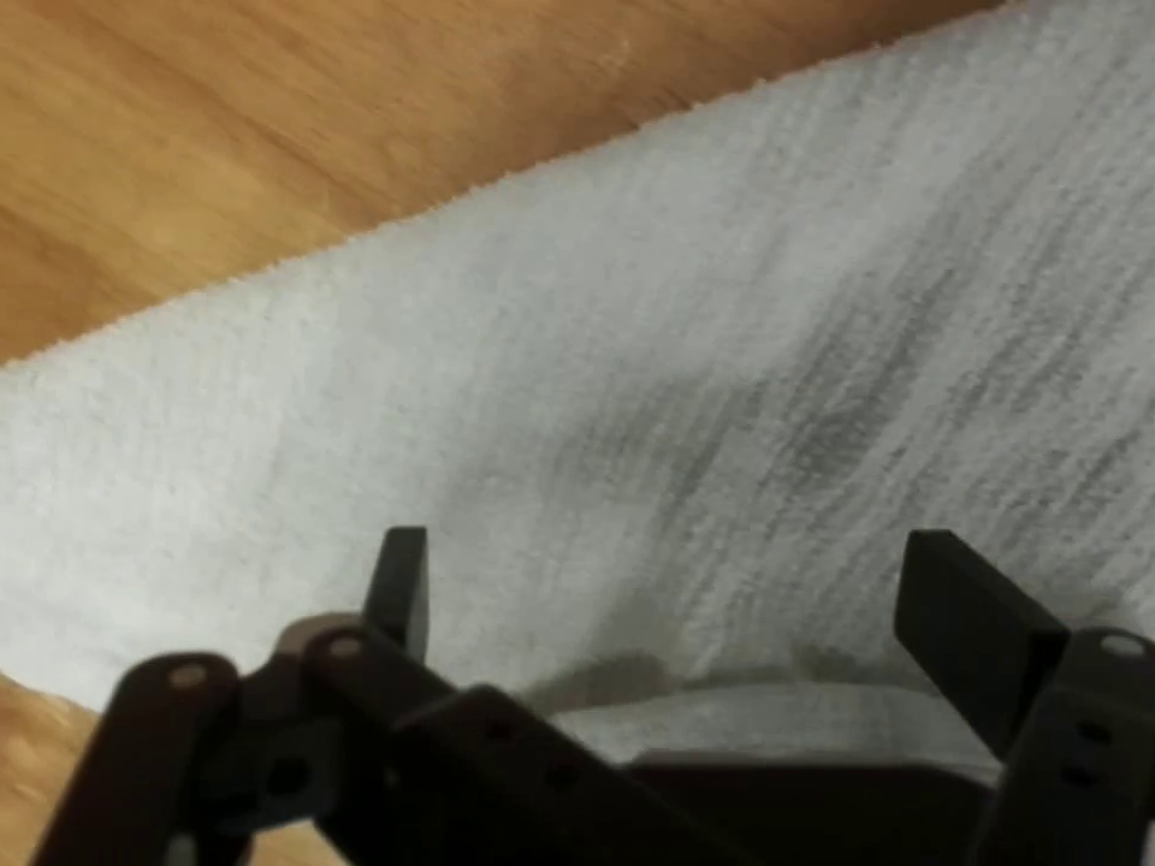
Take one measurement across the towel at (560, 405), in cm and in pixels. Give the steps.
Actual size ≈ 13.3 cm
Endpoints: (487, 186), (674, 747)
Apparent size = √((674 − 487)² + (747 − 186)²) = 591 px
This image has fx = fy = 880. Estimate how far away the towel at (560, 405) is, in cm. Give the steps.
Depth = focal length × actual size ÷ apparent size = 880 × 13.3 ÷ 591 = 19.8 cm
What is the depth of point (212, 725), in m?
0.099
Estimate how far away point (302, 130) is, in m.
0.200
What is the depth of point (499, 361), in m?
0.204
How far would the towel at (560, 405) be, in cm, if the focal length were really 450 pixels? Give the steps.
Depth = focal length × actual size ÷ apparent size = 450 × 13.3 ÷ 591 = 10.1 cm
